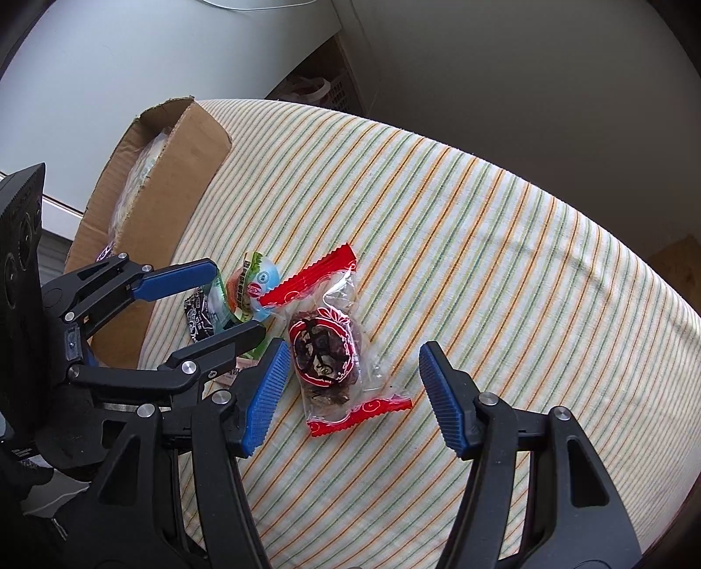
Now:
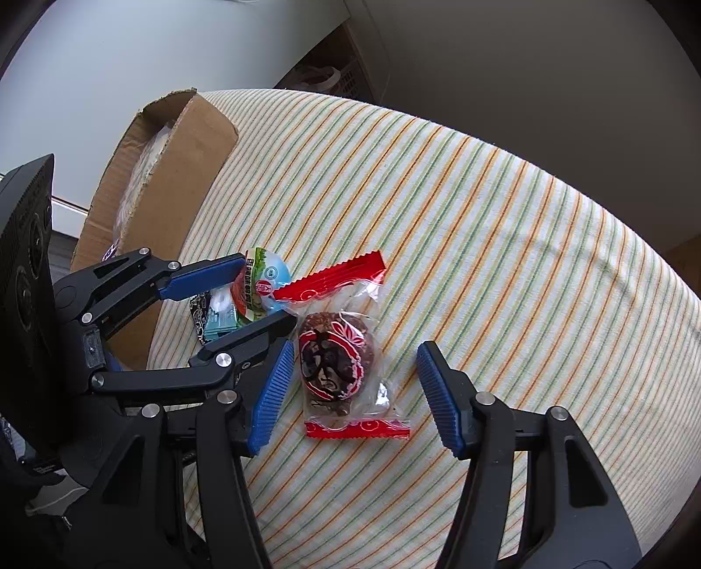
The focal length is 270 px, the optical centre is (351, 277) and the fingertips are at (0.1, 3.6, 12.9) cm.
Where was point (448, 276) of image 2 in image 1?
[428, 275]
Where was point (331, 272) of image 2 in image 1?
[309, 270]
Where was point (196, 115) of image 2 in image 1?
[192, 123]
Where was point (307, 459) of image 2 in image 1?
[297, 453]
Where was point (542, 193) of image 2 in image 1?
[517, 198]
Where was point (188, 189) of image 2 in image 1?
[183, 193]
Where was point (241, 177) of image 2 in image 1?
[235, 183]
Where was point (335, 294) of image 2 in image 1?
[316, 291]
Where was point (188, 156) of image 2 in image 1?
[183, 162]
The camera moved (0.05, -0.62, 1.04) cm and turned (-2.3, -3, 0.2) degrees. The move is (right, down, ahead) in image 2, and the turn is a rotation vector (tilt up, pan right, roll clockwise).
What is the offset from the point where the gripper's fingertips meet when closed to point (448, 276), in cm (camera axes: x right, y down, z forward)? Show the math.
In image 1: (428, 275)
Lens distortion: small
Without the rotation = (428, 275) rotated by (2.3, 3, -0.2) degrees = (444, 264)
Shift in y = 264 - 276 = -12 px
Pixels from centre = 264 - 277 = -13 px
Depth = (focal length * move down - pixels from centre * move ahead) / shift = (270 * (-0.62) - (-13) * 1.04) / (-12) = (-167.4 - (-13.52)) / (-12) = -153.88 / (-12) = 12.8 cm
Right of the camera ≈ 4.8 cm
Down from the camera ≈ 0.0 cm
Offset = (right, down, depth) - fingertips = (4.8, 0.0, 12.8) - (0.1, 3.6, 12.9) = (4.7, -3.6, -0.1) cm
Would closing now pinch that exact spot? no
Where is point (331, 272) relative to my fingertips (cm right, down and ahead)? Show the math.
In image 1: (309, 270)
Lens distortion: small
Without the rotation = (309, 270) rotated by (2.3, 3, -0.2) degrees = (323, 259)
Shift in y = 259 - 272 = -13 px
Pixels from centre = 259 - 277 = -18 px
Depth = (focal length * move down - pixels from centre * move ahead) / shift = (270 * (-0.62) - (-18) * 1.04) / (-13) = (-167.4 - (-18.72)) / (-13) = -148.68 / (-13) = 11.4 cm
Right of the camera = (x - centre x) * depth / focal length = (331 - 351) * 11.4 / 270 = -0.8 cm
Down from the camera = (y - centre y) * depth / focal length = (272 - 277) * 11.4 / 270 = -0.2 cm
Offset = (right, down, depth) - fingertips = (-0.8, -0.2, 11.4) - (0.1, 3.6, 12.9) = (-0.9, -3.8, -1.5) cm
Would closing now pinch that exact spot? no
